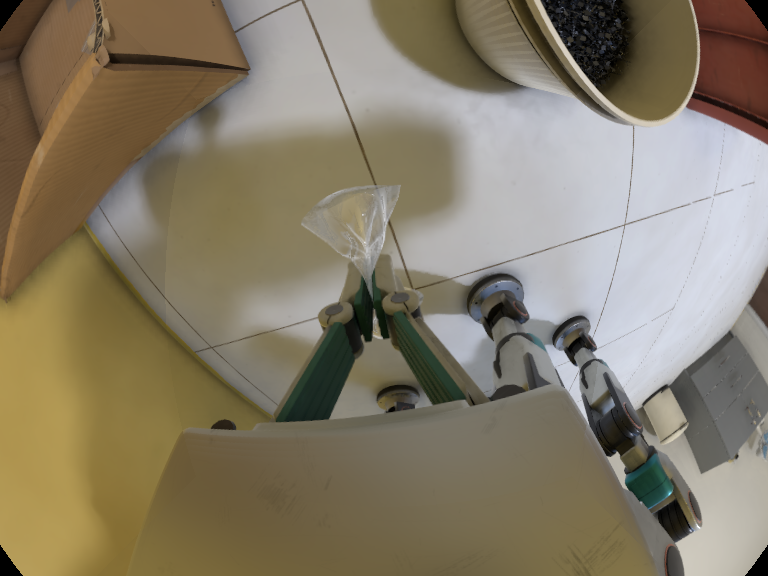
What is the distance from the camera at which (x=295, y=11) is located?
16.8cm

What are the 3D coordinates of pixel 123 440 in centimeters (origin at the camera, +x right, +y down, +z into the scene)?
(-40.6, 23.8, 24.9)

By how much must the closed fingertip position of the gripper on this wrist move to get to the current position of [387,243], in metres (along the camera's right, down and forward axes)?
(0.011, -0.054, 0.182)

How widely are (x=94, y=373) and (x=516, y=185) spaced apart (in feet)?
2.179

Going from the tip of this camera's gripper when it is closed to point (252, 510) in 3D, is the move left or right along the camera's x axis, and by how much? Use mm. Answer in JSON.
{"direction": "left", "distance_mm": 17}

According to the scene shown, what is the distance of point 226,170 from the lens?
27.0cm

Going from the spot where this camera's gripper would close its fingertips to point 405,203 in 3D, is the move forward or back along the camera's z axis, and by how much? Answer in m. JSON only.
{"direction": "forward", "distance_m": 0.148}

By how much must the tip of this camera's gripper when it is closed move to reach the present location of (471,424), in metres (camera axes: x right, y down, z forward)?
(0.023, 0.028, -0.126)

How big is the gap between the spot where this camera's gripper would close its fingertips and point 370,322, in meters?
0.036

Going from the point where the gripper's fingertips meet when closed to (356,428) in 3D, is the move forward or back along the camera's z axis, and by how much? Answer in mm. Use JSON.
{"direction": "back", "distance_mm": 121}

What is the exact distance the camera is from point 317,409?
0.308ft

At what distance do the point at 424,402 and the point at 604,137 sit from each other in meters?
0.655

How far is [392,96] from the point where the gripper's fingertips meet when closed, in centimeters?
20.6

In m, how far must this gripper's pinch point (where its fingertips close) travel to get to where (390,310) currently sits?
0.055

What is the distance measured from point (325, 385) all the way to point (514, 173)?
0.325 m

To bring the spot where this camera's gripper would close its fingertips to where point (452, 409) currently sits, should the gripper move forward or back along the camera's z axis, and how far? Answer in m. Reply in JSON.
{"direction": "back", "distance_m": 0.117}

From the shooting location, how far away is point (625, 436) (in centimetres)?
24.4

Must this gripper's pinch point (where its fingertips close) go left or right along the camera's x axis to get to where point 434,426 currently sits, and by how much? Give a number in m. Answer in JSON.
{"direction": "right", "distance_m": 0.017}

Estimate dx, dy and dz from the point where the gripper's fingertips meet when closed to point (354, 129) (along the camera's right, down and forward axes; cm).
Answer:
(-2.4, -16.5, 8.8)

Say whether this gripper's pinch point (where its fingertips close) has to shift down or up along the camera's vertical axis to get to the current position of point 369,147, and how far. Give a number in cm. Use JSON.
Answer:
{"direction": "up", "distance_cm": 14.9}
